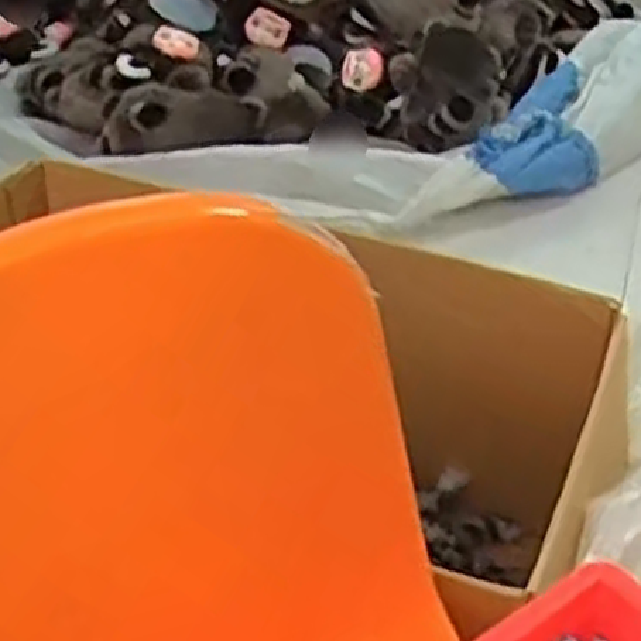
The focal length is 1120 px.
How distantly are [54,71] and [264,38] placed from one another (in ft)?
0.912

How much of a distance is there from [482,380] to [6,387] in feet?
1.920

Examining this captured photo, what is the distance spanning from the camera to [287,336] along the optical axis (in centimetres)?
45.8

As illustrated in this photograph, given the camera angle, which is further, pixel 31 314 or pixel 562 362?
pixel 562 362

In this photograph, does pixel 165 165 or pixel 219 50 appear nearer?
pixel 165 165

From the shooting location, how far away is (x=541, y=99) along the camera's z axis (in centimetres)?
147.7

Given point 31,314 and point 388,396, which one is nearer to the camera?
point 31,314

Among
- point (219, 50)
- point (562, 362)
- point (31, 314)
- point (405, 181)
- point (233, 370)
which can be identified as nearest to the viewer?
point (31, 314)

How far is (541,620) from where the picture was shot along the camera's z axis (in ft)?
1.654

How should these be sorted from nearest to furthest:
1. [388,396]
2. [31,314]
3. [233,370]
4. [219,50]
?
[31,314], [233,370], [388,396], [219,50]

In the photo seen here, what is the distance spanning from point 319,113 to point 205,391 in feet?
3.368

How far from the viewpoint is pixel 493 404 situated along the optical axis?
3.083 ft

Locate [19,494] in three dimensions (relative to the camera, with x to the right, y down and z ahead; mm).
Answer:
(-105, 60, 410)

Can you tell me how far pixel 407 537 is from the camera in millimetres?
544

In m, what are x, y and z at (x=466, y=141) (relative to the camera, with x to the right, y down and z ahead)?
(0.180, -0.220, 1.367)

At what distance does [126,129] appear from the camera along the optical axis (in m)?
1.354

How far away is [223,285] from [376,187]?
921mm

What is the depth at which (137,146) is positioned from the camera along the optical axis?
4.475 ft

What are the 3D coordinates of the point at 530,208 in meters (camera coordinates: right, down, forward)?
(0.256, -0.137, 1.353)

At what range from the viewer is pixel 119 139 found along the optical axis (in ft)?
4.475

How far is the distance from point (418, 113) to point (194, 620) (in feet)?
3.282

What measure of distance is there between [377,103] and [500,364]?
0.594 m

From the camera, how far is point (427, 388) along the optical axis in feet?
3.107
